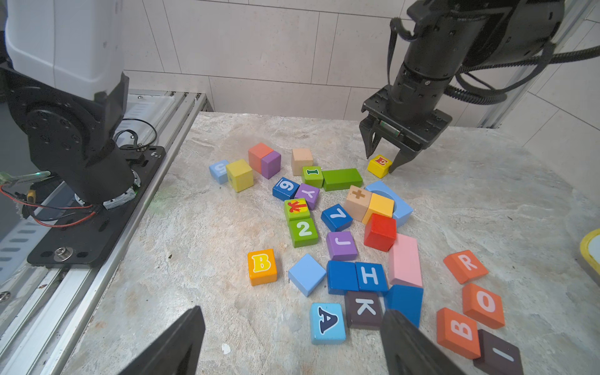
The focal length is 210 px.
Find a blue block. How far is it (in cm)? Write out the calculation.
Position in the image: (328, 328)
Endpoints: (310, 324), (344, 323)
Span in the image = sqrt((344 - 310)^2 + (324 - 323)^2) = 34 px
True span ≈ 3.1 cm
Depth = focal length * true span / span in the image = 210 * 3.1 / 34 = 19.1 cm
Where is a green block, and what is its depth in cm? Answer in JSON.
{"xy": [340, 178], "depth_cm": 33.3}
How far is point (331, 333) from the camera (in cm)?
19.0
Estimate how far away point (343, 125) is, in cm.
48.5
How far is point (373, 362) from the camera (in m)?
0.194
